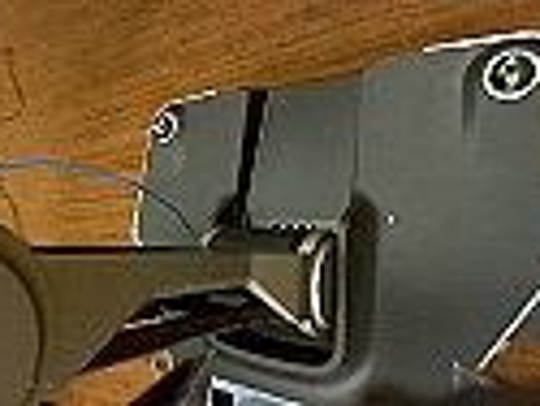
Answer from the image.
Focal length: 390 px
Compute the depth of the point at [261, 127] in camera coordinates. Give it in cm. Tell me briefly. 64.7cm.
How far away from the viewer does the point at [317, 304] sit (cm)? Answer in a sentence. That's 42.2cm.
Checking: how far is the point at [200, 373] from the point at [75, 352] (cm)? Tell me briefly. Best guess: 11.5cm.
